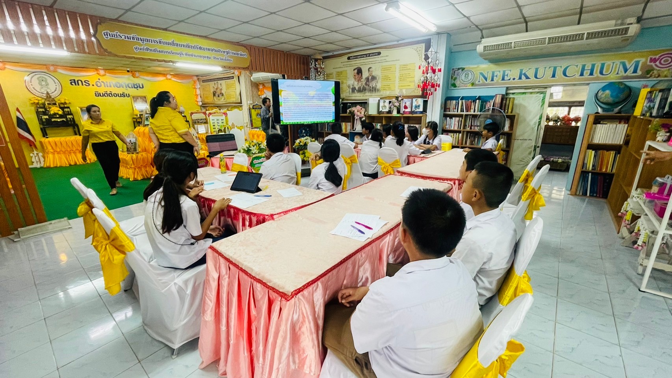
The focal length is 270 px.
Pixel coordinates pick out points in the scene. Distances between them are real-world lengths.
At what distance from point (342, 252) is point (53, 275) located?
2897mm

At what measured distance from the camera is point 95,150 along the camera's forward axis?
4383 mm

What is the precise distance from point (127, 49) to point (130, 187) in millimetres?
2538

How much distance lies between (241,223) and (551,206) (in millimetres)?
4565

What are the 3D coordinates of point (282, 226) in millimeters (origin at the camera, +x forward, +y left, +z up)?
(1529, 303, -214)

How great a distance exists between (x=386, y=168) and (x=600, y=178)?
3.90m

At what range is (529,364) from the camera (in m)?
1.58

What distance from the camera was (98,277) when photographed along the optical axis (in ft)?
7.93

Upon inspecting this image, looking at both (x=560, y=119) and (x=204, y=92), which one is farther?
(x=204, y=92)

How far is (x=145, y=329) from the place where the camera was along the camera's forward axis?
182 cm

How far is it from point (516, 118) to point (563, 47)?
4.10ft

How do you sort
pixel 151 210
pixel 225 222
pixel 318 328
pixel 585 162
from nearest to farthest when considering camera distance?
pixel 318 328, pixel 151 210, pixel 225 222, pixel 585 162

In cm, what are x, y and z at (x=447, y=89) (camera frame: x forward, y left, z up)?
(567, -235, 210)

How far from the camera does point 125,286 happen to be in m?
2.23

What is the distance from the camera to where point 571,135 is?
22.9 ft

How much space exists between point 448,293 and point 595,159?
5445mm

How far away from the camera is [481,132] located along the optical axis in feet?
17.7

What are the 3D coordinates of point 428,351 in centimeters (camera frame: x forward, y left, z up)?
(78, -27, -47)

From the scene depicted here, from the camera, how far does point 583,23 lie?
417 cm

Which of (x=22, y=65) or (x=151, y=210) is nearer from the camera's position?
(x=151, y=210)

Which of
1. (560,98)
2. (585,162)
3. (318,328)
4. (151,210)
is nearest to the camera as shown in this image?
(318,328)

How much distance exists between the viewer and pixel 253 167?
10.8 feet

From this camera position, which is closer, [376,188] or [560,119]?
[376,188]
